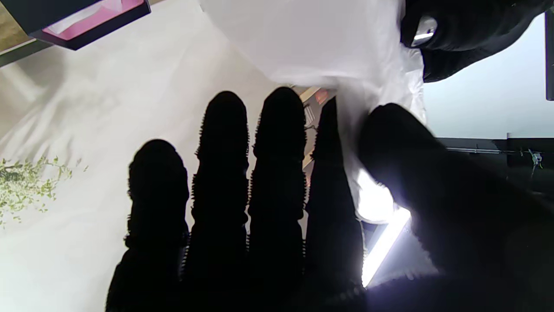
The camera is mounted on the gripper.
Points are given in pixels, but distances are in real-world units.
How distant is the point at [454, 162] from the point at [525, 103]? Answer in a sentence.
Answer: The straight-line distance between the point at [525, 103] and the point at [454, 162] is 280.8 centimeters.
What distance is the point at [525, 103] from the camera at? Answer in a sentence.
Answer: The point at [525, 103] has a depth from the camera of 198.6 centimeters.
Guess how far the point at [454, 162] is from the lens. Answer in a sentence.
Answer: The point at [454, 162] lies at roughly 6.4 centimeters from the camera.
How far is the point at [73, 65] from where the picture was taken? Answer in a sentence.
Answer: The depth at the point at [73, 65] is 49.8 centimeters.
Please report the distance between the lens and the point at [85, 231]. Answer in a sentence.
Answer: The point at [85, 231] lies at roughly 55.1 centimeters from the camera.
